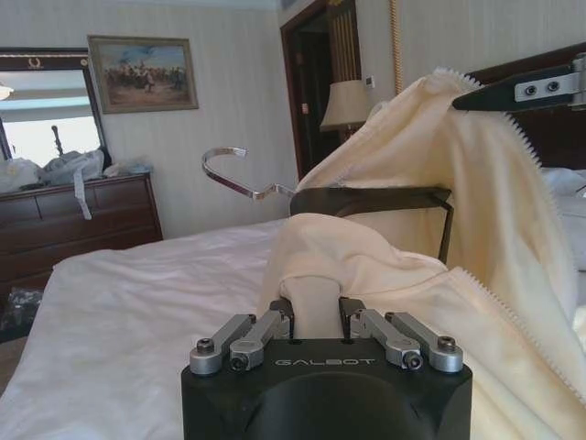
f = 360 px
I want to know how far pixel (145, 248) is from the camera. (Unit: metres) 1.42
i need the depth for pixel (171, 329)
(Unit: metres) 0.70
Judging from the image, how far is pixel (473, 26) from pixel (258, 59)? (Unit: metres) 2.22
